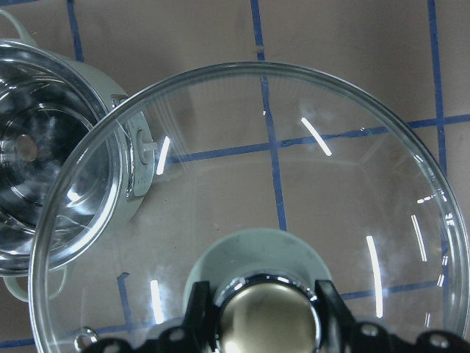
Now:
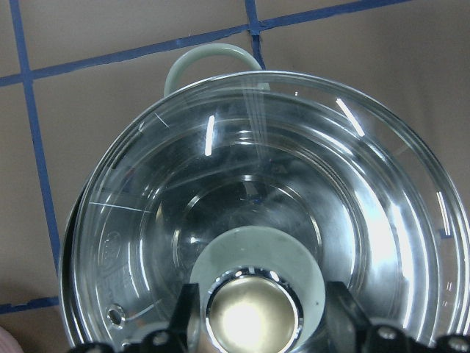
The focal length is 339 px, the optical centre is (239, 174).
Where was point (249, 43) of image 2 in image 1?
[64, 5]
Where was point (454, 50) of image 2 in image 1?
[217, 20]
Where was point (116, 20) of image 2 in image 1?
out of view
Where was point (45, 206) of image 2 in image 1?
out of view
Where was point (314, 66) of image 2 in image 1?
[114, 26]
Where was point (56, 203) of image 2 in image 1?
out of view
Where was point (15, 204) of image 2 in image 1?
out of view
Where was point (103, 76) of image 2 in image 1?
out of view
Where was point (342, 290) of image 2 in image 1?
on the gripper
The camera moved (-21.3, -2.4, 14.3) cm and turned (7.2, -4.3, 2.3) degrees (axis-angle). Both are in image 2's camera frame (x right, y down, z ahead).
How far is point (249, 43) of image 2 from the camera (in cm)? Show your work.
In image 1: (64, 5)
Lens distortion: small
Without the rotation = (64, 5) rotated by (-7.2, 4.3, -2.3) degrees = (98, 66)
Disparity in x = 98 − 249 = -151 px
Pixels from centre = 98 − 239 = -141 px
Depth = (focal length × move right − pixels from centre × move ahead) / disparity = (339 × (-21.3) − (-141) × 14.3) / (-151) = (-7220.7 − (-2016.3)) / (-151) = -5204.4 / (-151) = 34.5 cm
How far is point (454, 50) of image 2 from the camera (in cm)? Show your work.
In image 1: (217, 20)
Lens distortion: small
Without the rotation = (217, 20) rotated by (-7.2, 4.3, -2.3) degrees = (238, 70)
Disparity in x = 238 − 454 = -216 px
Pixels from centre = 238 − 239 = -1 px
Depth = (focal length × move right − pixels from centre × move ahead) / disparity = (339 × (-21.3) − (-1) × 14.3) / (-216) = (-7220.7 − (-14.3)) / (-216) = -7206.4 / (-216) = 33.4 cm
